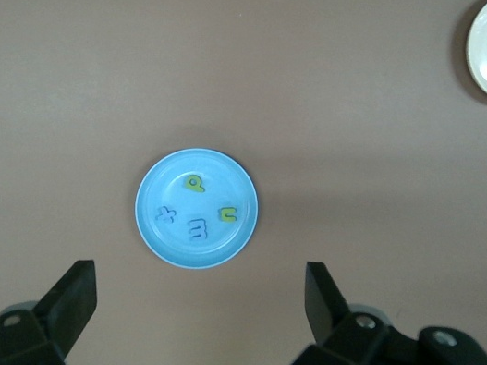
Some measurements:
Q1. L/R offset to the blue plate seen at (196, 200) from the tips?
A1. 35 millimeters left

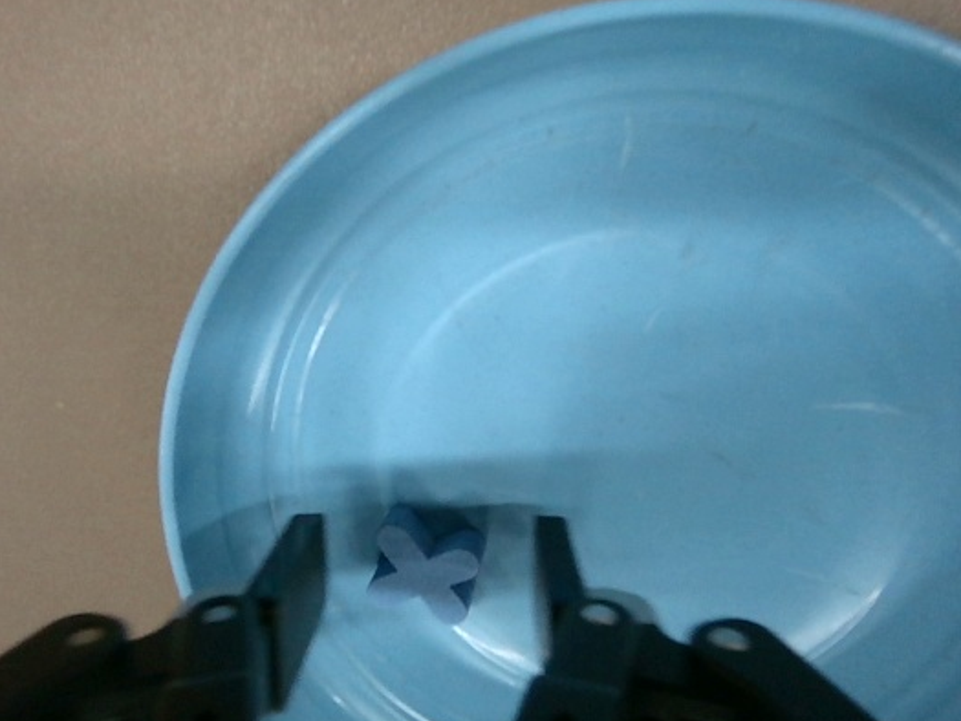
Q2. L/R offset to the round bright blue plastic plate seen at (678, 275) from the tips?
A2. 52 millimeters right

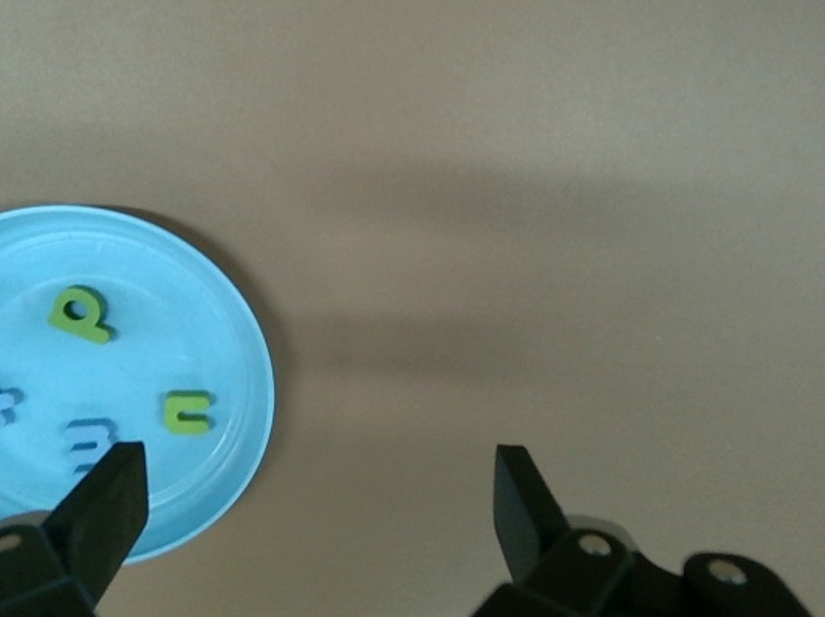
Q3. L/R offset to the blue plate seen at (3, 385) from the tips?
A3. 180 millimeters left

